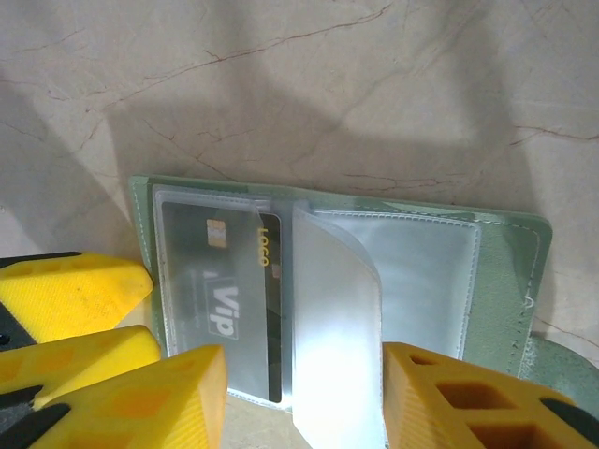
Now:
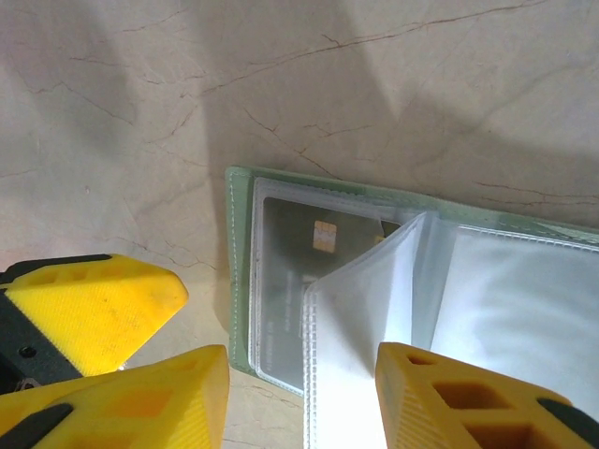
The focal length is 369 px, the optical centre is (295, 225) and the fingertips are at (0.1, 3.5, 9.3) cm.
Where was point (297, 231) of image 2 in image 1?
[193, 231]
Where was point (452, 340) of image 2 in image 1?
[336, 316]
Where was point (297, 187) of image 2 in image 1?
[189, 190]
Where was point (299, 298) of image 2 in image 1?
[203, 295]
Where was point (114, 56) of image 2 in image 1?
[19, 75]
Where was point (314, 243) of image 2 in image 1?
[208, 241]
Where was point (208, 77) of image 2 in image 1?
[109, 92]
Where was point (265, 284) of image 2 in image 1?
[173, 285]
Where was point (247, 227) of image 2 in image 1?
[151, 232]
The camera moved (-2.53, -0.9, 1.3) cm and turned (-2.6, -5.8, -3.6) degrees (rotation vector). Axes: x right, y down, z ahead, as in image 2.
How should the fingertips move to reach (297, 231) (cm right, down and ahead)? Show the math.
In image 1: (193, 231)
Lens distortion: small
With the camera's turn undone = (193, 231) rotated by (2.6, 5.8, 3.6) degrees = (233, 209)
Disparity in x = 233 - 297 = -64 px
Pixels from centre = 233 - 295 = -62 px
Depth = (focal length * move right - pixels from centre * move ahead) / disparity = (369 * (-2.53) - (-62) * 1.3) / (-64) = (-933.57 - (-80.6)) / (-64) = -852.97 / (-64) = 13.3 cm
Right of the camera = (x - centre x) * depth / focal length = (297 - 295) * 13.3 / 369 = 0.1 cm
Down from the camera = (y - centre y) * depth / focal length = (231 - 225) * 13.3 / 369 = 0.2 cm
Offset = (right, down, depth) - fingertips = (0.1, 0.2, 13.3) - (0.1, 3.5, 9.3) = (0.0, -3.3, 4.0) cm
Between the fingers? no
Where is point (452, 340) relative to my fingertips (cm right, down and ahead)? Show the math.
In image 1: (336, 316)
Lens distortion: small
With the camera's turn undone = (336, 316) rotated by (2.6, 5.8, 3.6) degrees = (368, 303)
Disparity in x = 368 - 452 = -84 px
Pixels from centre = 368 - 295 = 73 px
Depth = (focal length * move right - pixels from centre * move ahead) / disparity = (369 * (-2.53) - 73 * 1.3) / (-84) = (-933.57 - 94.9) / (-84) = -1028.47 / (-84) = 12.2 cm
Right of the camera = (x - centre x) * depth / focal length = (452 - 295) * 12.2 / 369 = 5.2 cm
Down from the camera = (y - centre y) * depth / focal length = (340 - 225) * 12.2 / 369 = 3.8 cm
Offset = (right, down, depth) - fingertips = (5.2, 3.8, 12.2) - (0.1, 3.5, 9.3) = (5.1, 0.3, 2.9) cm
Between the fingers? no
